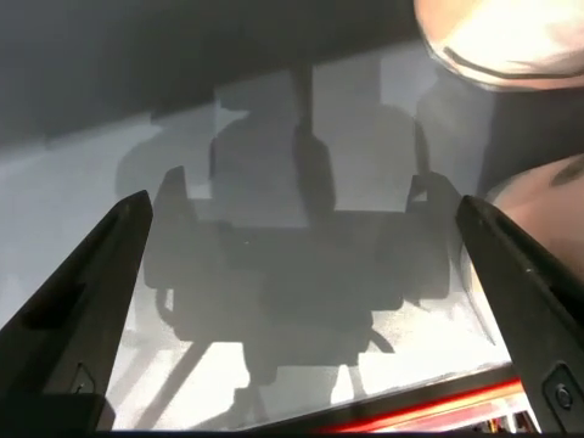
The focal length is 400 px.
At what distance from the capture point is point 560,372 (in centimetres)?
8.4

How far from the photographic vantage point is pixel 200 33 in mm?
170

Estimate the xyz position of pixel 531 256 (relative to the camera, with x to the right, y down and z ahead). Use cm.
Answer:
(5.6, 0.9, 9.7)

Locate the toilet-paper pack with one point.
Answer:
[546,49]

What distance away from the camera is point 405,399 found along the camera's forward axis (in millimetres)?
161

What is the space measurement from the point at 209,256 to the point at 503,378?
12.8 cm

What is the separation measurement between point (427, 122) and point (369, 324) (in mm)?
87

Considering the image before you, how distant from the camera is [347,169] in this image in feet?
0.55

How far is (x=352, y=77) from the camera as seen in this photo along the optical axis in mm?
171

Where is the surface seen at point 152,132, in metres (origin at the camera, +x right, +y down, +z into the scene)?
(-0.059, -0.037, 0.168)

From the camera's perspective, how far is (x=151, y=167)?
16.7 cm

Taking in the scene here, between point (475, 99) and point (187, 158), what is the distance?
0.12 m

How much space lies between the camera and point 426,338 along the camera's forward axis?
16.3 centimetres

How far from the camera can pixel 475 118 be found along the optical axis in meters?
0.17

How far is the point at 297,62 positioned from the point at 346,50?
0.070ft
